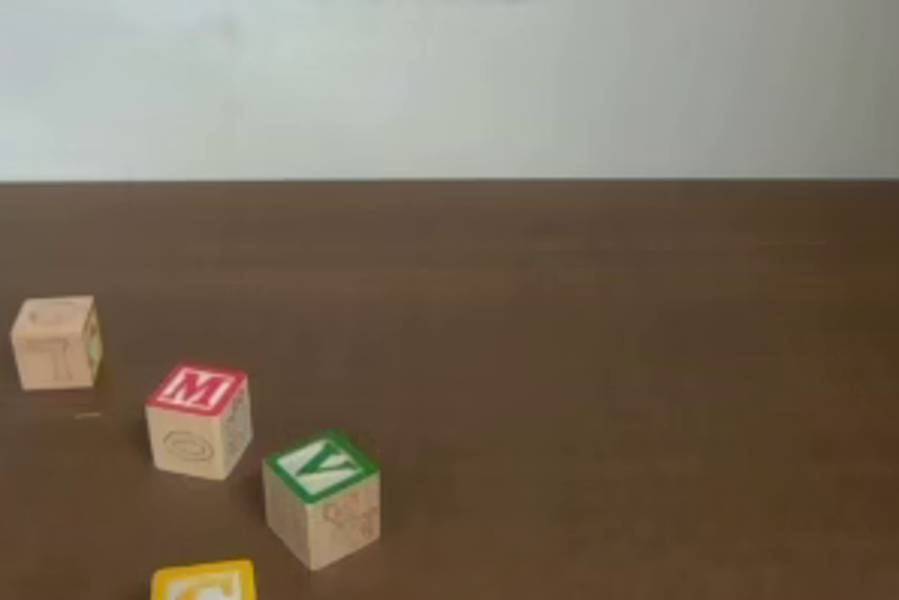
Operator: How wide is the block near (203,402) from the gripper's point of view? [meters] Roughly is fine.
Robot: Maybe 0.04 meters.
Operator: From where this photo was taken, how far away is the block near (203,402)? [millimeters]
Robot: 370 millimeters.
